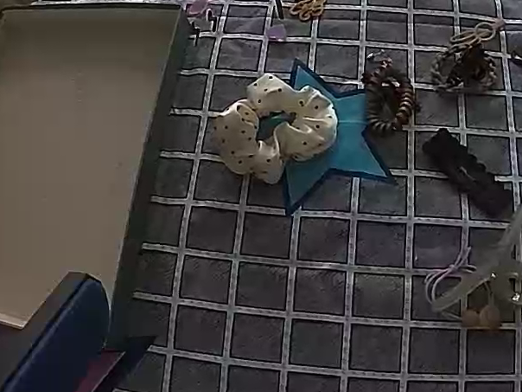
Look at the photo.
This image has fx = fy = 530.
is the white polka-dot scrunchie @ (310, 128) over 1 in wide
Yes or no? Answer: yes
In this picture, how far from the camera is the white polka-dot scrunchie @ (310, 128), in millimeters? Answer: It's roughly 414 mm from the lens.
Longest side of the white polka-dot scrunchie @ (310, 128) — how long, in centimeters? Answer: It's 9.8 cm long.
